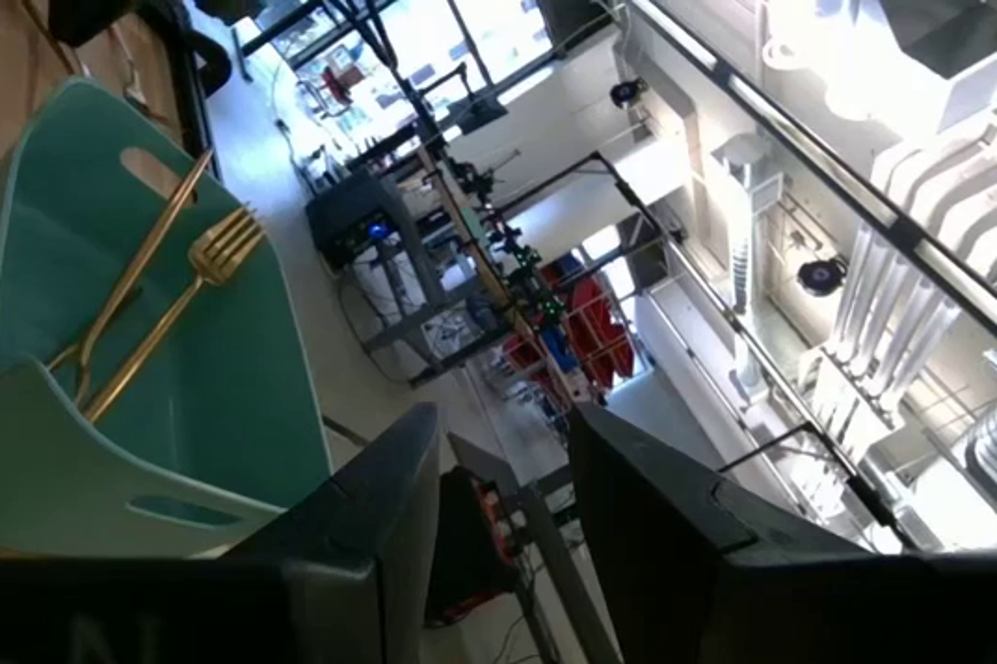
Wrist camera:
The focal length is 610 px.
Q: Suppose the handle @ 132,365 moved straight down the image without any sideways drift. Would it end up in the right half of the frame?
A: no
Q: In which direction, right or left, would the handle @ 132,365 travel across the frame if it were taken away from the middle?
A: left
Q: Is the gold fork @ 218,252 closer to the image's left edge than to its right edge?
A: yes
